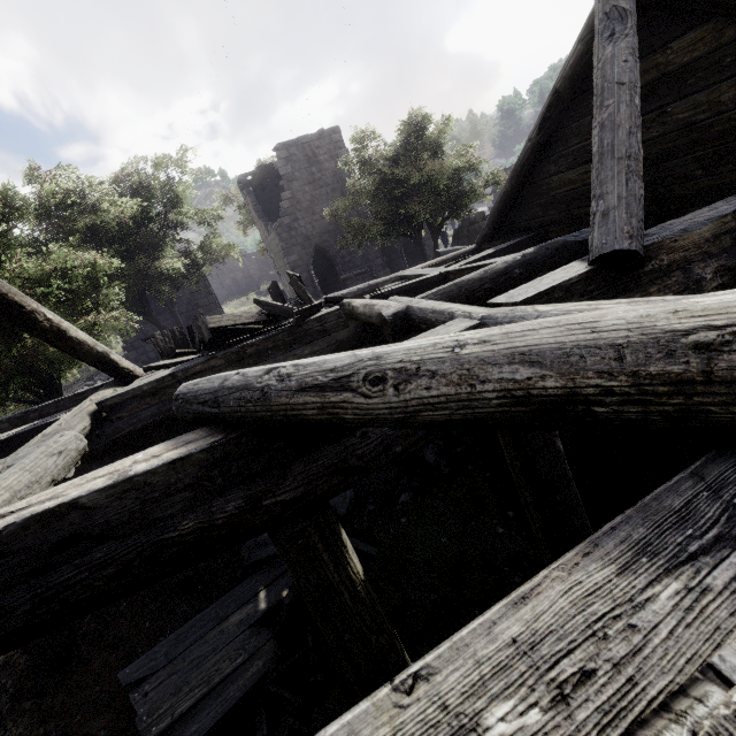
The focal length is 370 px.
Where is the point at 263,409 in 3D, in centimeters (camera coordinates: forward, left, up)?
(234, 66, -27)

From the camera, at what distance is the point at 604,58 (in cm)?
425

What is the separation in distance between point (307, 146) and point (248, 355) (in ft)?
64.3

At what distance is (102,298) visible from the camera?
944cm

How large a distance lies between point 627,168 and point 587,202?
3.75 meters

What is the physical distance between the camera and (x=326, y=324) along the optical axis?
6.82 metres

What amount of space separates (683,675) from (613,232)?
3.65 m

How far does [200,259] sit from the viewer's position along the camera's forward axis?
15305mm

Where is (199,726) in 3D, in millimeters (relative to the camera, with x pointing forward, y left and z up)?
(4617, 2114, -4495)

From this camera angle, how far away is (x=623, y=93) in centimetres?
391

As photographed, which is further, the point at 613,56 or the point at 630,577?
the point at 613,56

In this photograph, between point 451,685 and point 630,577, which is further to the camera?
point 630,577

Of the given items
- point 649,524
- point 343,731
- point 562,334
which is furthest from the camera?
point 562,334

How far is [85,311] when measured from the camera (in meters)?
9.27

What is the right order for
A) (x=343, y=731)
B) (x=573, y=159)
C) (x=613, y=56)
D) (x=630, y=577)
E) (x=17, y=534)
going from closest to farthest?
(x=343, y=731) → (x=630, y=577) → (x=17, y=534) → (x=613, y=56) → (x=573, y=159)

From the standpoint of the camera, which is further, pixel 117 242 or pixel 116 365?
pixel 117 242

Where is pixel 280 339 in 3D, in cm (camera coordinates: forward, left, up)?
(656, 157, 50)

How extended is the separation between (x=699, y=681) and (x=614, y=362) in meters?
0.76

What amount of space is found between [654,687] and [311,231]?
2364 cm

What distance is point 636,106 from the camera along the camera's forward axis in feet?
12.7

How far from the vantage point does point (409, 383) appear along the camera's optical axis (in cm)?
160

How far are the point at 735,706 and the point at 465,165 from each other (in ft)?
59.3

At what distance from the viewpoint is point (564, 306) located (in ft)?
8.09
